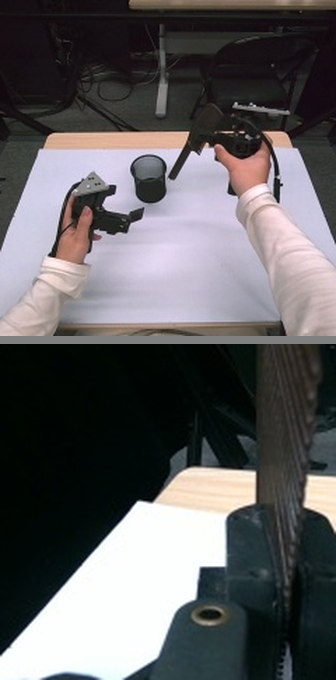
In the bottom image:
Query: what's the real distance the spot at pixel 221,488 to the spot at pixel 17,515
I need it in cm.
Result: 82.5 centimetres.
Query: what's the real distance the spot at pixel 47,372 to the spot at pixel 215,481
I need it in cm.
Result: 85.2 centimetres.
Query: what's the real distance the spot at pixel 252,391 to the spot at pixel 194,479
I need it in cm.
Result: 100.0 centimetres.
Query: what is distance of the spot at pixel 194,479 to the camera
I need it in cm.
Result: 66.4 centimetres.
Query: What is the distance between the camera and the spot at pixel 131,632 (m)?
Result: 0.473 metres.
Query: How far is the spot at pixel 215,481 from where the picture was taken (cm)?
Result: 63.2 centimetres.
